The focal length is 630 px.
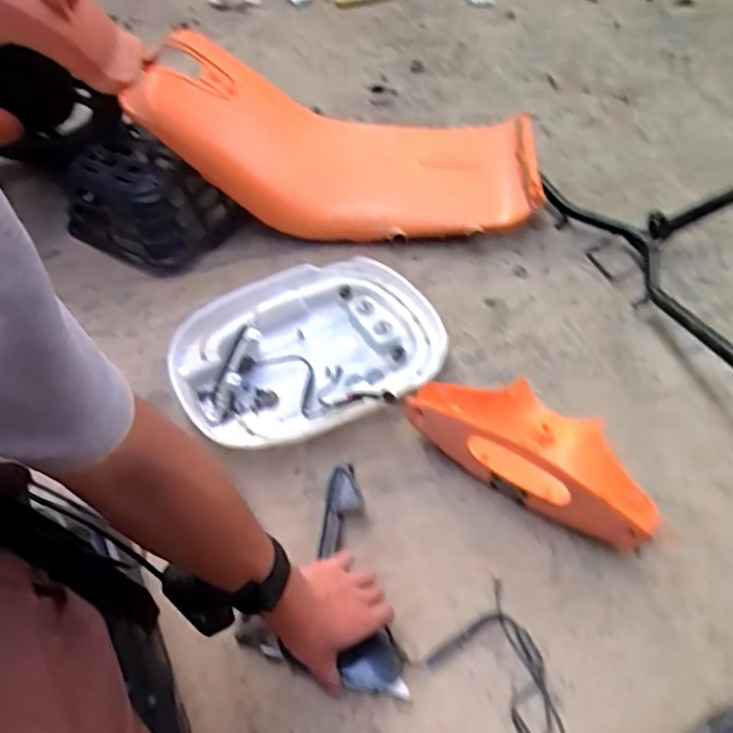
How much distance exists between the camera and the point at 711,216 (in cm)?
96.7

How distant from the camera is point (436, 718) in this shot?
608 millimetres

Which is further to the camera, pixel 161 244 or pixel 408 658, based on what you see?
pixel 161 244

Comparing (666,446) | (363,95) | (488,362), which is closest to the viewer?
(666,446)

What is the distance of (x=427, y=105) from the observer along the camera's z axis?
1.104m

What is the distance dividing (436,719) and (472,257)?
0.631 m

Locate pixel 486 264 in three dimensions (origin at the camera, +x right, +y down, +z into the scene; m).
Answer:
(0.184, -0.156, 0.958)

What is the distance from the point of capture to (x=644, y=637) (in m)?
0.653

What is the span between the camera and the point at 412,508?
2.437 ft

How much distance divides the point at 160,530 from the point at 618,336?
2.237 ft

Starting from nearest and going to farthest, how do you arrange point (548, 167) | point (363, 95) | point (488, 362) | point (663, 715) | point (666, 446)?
point (663, 715) < point (666, 446) < point (488, 362) < point (548, 167) < point (363, 95)

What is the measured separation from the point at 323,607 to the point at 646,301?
24.03 inches

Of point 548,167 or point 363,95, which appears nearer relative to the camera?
point 548,167

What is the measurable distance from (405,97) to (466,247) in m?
0.345

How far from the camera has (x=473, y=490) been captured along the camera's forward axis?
752 mm

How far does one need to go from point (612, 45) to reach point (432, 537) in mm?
962

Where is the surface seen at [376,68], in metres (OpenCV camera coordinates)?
(0.020, -0.559, 1.178)

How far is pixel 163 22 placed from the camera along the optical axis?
1.391m

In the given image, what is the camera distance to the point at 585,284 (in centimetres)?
92.2

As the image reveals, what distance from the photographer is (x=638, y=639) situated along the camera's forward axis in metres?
0.651

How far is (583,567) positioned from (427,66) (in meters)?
0.952

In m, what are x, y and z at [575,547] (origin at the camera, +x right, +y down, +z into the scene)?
(0.235, 0.204, 0.708)

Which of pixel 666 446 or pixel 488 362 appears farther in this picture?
pixel 488 362
